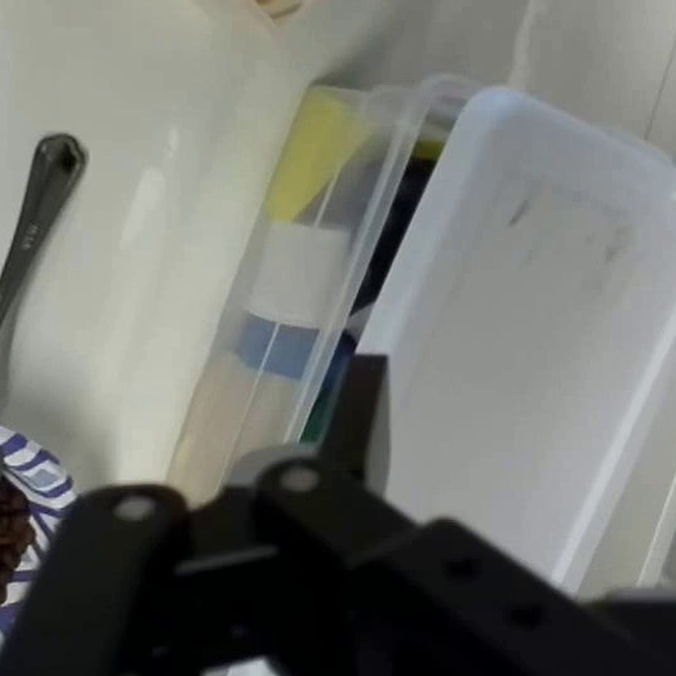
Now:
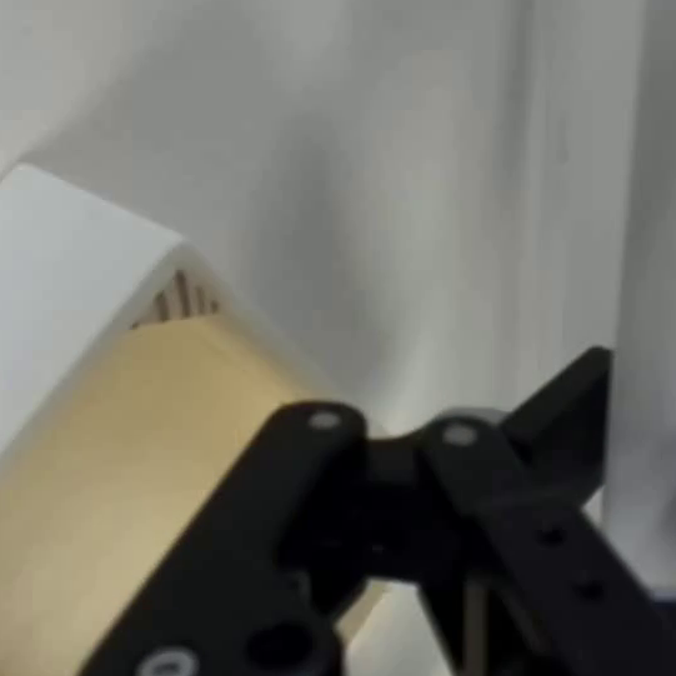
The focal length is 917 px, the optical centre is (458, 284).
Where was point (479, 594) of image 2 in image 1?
on the gripper
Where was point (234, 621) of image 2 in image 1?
on the gripper
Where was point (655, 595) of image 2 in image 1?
on the gripper
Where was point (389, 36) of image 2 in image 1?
out of view
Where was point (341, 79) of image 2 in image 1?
out of view
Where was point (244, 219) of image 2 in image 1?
out of view
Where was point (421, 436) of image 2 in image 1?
on the gripper
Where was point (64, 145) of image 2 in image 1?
out of view
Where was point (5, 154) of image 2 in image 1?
out of view
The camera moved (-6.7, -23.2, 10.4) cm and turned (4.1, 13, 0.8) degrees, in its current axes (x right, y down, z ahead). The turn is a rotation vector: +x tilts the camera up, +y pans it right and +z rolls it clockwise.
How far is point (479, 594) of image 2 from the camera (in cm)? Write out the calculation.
Match in image 1: it moves with the camera, so can't triangulate
Depth by eye ≈ 10.4 cm
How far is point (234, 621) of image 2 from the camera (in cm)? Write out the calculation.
Match in image 1: it moves with the camera, so can't triangulate
Depth by eye ≈ 9.0 cm
